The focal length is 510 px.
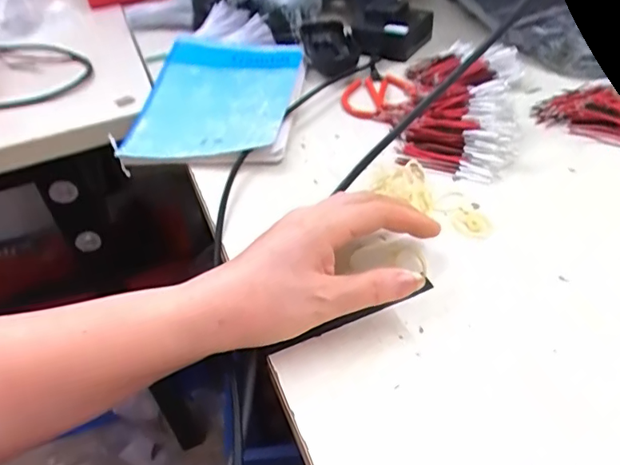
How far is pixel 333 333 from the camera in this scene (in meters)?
0.316

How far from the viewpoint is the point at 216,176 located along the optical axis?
1.524 feet

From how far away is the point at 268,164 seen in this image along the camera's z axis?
0.445 metres

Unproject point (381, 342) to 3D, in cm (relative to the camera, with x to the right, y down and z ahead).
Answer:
(4.3, 6.5, 30.5)

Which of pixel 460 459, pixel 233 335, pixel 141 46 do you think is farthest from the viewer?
pixel 141 46

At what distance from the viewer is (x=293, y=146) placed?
46.8cm

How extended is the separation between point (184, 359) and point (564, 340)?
22.1cm

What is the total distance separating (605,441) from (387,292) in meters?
0.130

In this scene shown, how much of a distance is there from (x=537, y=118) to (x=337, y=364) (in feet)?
1.050

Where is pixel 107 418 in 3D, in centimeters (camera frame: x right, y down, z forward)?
(-40.8, 37.5, 103.5)

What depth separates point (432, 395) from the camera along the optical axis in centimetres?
28.2

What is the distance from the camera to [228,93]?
527mm

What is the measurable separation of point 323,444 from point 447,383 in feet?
0.254

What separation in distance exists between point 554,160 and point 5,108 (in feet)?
1.831

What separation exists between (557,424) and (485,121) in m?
0.260

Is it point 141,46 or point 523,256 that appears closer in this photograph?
point 523,256

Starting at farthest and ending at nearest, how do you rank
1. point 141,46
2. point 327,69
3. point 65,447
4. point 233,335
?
point 65,447
point 141,46
point 327,69
point 233,335

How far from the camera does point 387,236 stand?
37.5cm

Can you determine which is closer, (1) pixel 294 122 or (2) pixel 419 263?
(2) pixel 419 263

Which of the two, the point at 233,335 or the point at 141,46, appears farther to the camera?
the point at 141,46

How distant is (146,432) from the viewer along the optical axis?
104.3 cm

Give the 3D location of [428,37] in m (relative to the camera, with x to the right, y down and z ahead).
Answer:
(0.141, -0.232, 0.609)

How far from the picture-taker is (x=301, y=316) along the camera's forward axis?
0.284 metres
